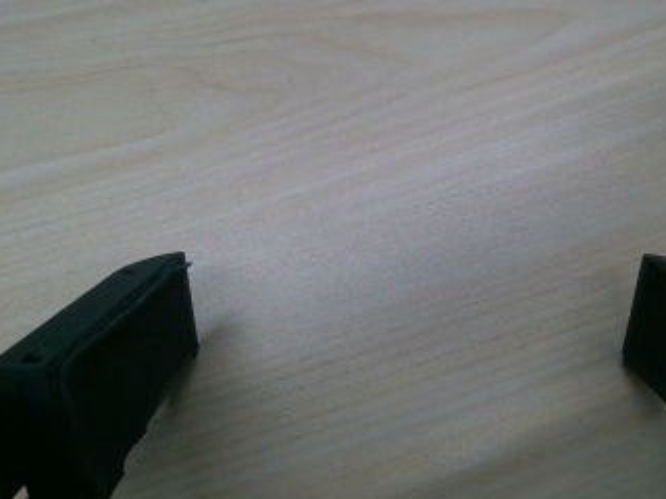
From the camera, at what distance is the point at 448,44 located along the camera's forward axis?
0.135 m

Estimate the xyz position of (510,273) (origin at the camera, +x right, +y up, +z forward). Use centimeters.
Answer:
(4.2, -0.6, 10.2)

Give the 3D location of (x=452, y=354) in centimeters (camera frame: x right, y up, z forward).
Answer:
(2.6, -2.3, 9.5)

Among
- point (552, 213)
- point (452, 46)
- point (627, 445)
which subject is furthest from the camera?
point (452, 46)

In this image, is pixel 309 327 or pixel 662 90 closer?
pixel 309 327

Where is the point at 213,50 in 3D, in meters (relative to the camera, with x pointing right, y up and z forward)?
(-0.036, 0.061, 0.141)

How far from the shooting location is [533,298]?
0.326 feet

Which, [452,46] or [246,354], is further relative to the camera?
[452,46]

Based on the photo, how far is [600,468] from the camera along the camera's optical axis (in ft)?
0.275

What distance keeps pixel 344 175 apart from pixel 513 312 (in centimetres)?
5.3

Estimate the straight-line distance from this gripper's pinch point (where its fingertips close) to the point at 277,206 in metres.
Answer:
0.038

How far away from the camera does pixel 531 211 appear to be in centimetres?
10.9

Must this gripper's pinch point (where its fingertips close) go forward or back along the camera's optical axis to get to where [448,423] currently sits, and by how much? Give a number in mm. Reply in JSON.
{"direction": "back", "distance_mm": 22}

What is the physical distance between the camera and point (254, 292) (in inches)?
4.15

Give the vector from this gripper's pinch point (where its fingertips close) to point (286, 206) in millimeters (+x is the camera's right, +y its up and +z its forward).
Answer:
(-31, 18, 2)

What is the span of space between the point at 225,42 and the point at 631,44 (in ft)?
0.409

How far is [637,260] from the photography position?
0.331ft

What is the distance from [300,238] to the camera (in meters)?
0.110

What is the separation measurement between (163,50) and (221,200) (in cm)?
5.9

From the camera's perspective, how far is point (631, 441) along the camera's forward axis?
0.085m

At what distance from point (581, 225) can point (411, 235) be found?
4.2 cm

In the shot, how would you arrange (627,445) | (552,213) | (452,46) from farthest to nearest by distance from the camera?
(452,46)
(552,213)
(627,445)

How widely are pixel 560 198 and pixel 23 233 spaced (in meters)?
0.134

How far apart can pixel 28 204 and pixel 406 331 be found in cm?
10.0

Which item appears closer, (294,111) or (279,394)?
(279,394)

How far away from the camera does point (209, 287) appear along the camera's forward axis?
10.7 cm

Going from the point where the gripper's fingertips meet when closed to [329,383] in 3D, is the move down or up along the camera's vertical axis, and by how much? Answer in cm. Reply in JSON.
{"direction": "down", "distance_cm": 2.1}
